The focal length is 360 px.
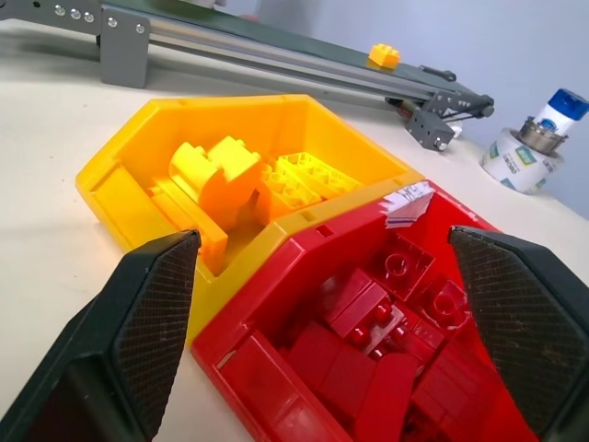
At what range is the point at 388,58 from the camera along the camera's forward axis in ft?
1.689

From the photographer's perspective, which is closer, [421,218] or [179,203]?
[179,203]

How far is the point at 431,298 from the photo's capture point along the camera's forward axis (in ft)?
0.741

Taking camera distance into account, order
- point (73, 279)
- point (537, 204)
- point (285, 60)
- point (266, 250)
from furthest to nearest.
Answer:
point (537, 204) > point (285, 60) > point (73, 279) > point (266, 250)

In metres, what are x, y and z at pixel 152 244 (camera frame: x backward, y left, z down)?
(-0.084, 0.032, 0.006)

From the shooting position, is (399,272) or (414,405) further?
(399,272)

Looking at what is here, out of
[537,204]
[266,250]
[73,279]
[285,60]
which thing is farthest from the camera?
[537,204]

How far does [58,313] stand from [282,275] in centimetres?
10.4

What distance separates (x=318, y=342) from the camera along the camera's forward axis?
0.166 m

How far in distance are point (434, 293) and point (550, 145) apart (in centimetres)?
40.4

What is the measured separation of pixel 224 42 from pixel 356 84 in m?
0.198

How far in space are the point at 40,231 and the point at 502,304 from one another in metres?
0.209

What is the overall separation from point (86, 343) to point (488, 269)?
0.084m

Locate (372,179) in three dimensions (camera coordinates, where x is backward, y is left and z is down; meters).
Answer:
(-0.264, -0.059, -0.030)

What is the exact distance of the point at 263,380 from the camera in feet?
0.428

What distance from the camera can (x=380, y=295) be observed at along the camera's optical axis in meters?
0.183

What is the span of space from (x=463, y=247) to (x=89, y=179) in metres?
0.175

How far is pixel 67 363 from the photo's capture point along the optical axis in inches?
2.17

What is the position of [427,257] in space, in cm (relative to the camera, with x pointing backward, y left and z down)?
(-20.9, -7.9, 2.1)

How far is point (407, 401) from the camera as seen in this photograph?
157 mm

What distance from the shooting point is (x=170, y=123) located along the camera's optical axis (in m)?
0.197

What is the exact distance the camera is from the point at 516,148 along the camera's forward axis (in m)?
0.498

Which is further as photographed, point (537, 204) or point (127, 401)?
point (537, 204)
